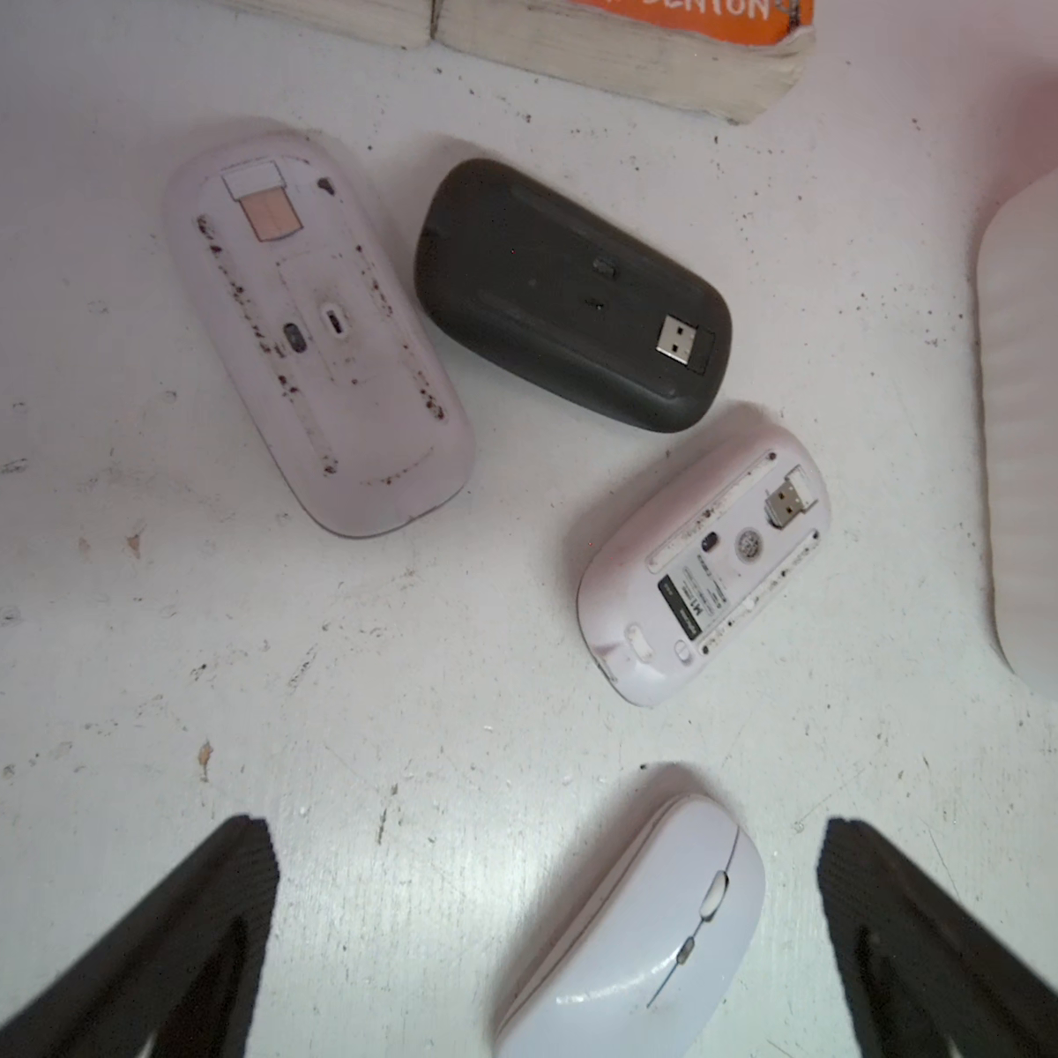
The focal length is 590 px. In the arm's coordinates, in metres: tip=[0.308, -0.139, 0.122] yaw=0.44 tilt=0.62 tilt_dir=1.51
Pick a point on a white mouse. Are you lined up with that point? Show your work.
White mouse: pixel (625, 989)
Where the gripper would land if lowered vertically: (459, 701)
Error right in the image: about 0.050 m
Error up in the image: about -0.084 m
Image right, in the arm's axes = (cos(yaw), sin(yaw)) = (cos(0.44), sin(0.44)) = (0.905, 0.426)
Image up, in the arm's axes = (-sin(yaw), cos(yaw)) = (-0.426, 0.905)
Move = error right * image right + error up * image up = 0.050 * (0.905, 0.426) + (-0.084) * (-0.426, 0.905) = (0.081, -0.055) m
Goal = tip + move = (0.308, -0.139) + (0.081, -0.055) = (0.389, -0.194) m
Length of the move = sqrt(0.081^2 + (-0.055)^2) = 0.098 m
Lined up (within 0.02 m)? 0.098 >= 0.02, so no
